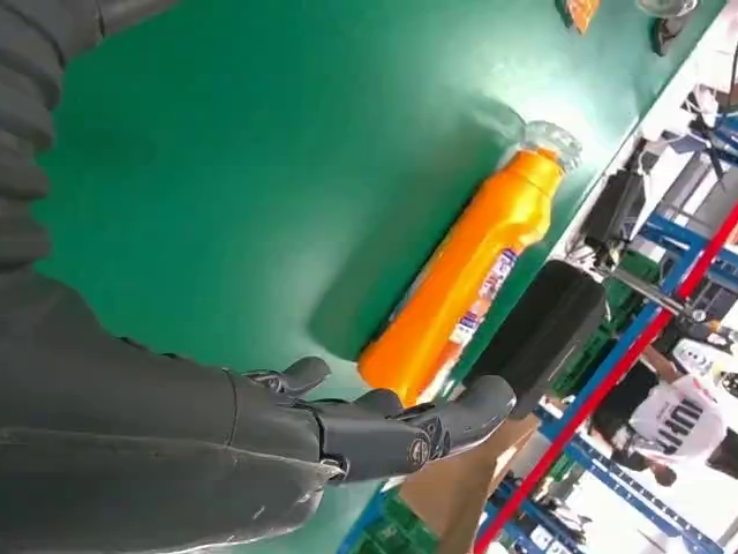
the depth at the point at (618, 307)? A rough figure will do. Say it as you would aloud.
seven feet
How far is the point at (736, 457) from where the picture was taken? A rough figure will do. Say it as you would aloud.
eight feet
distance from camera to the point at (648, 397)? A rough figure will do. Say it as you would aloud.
eight feet
